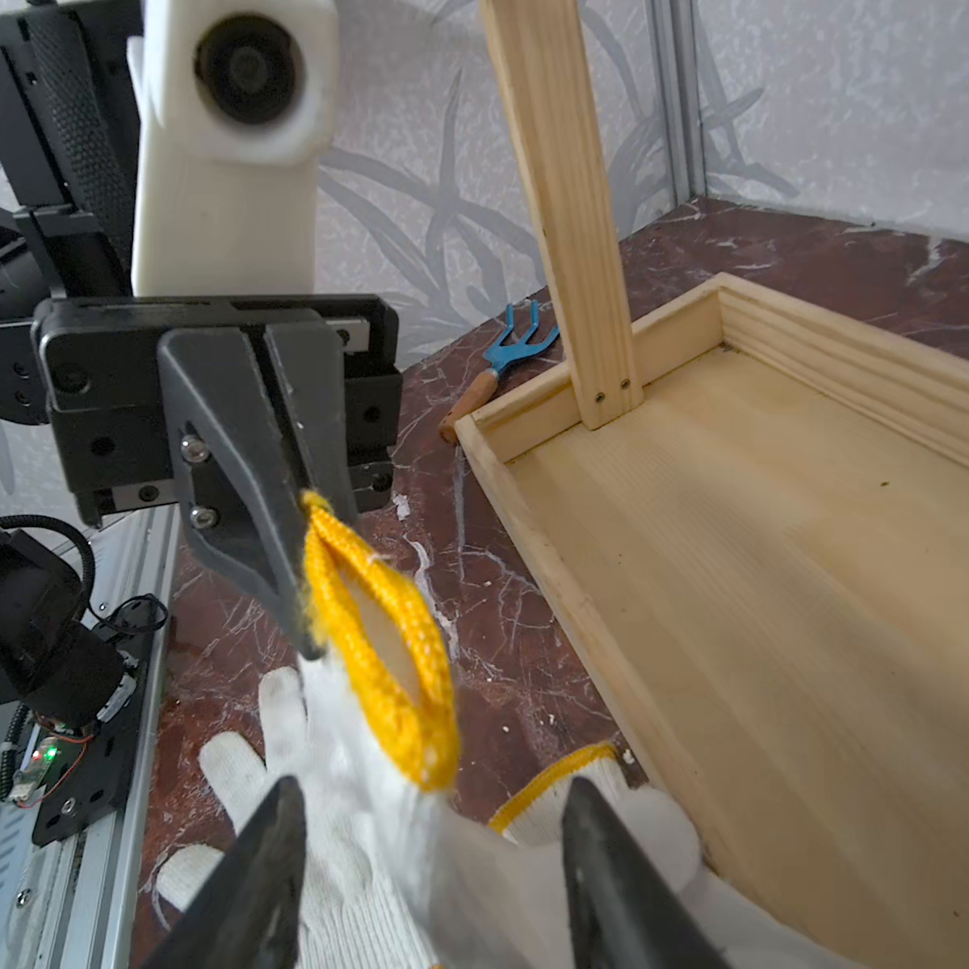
Question: Tell me the horizontal and vertical moves to align the end effector with the clipped glove at (357, 926).
[A] 35 mm left, 198 mm up
[B] 35 mm right, 198 mm up
[C] 35 mm left, 198 mm down
[D] 35 mm right, 198 mm down
Answer: C

